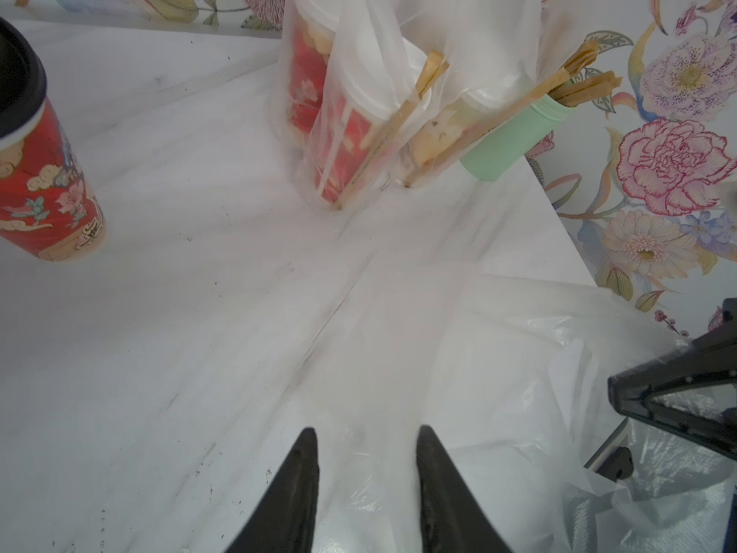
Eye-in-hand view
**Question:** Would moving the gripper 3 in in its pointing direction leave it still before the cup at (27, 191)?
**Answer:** yes

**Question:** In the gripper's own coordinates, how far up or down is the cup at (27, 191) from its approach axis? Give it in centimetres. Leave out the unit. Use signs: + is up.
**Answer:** 4.2

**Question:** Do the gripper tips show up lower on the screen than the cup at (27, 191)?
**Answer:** yes

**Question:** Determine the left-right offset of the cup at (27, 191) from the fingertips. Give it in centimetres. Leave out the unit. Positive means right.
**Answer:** -21.0

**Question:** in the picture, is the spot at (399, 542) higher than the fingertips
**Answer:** no

